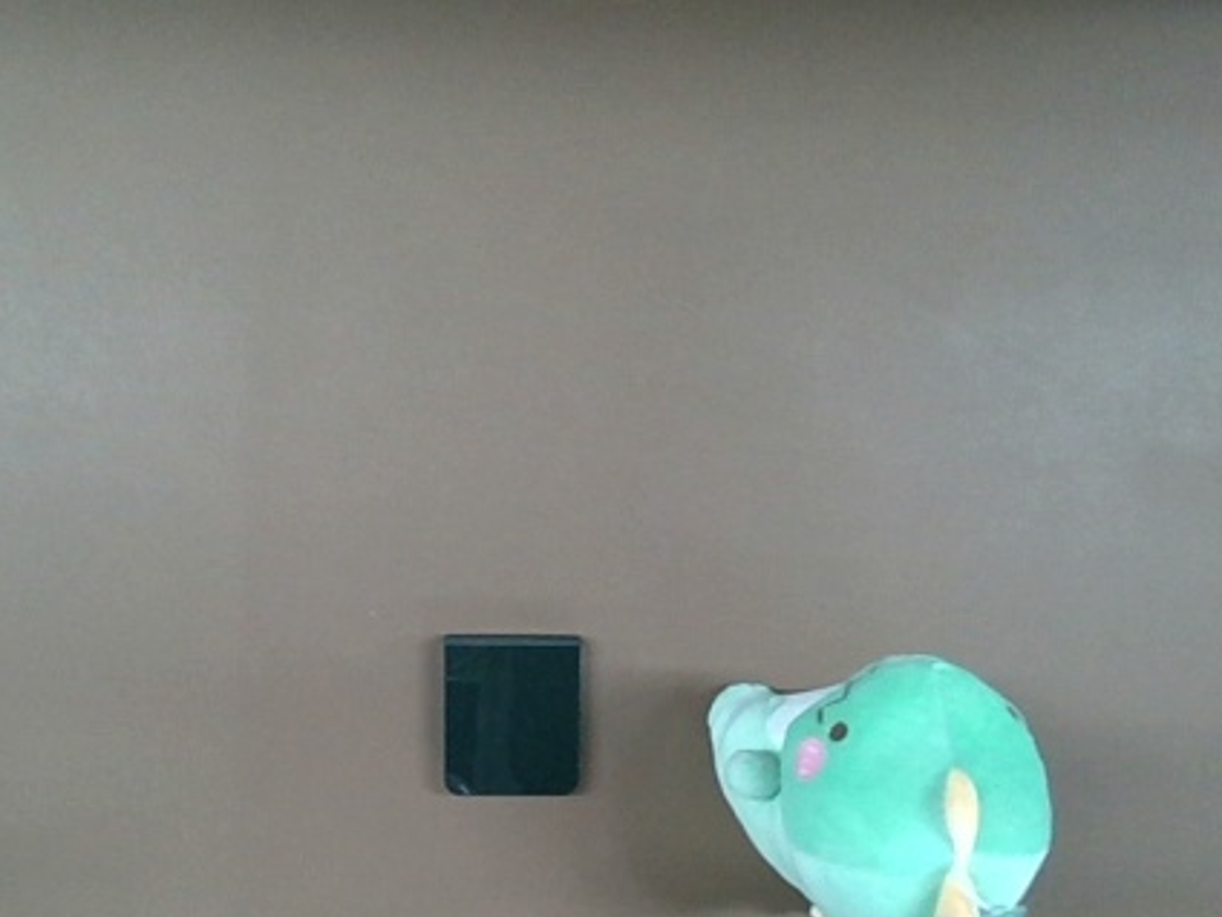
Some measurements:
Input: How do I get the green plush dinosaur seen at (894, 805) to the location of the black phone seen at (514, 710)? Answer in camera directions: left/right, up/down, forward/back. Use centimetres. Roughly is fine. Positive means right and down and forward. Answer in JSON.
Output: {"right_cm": -14, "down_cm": -2, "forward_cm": 17}
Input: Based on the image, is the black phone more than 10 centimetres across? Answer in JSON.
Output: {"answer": false}
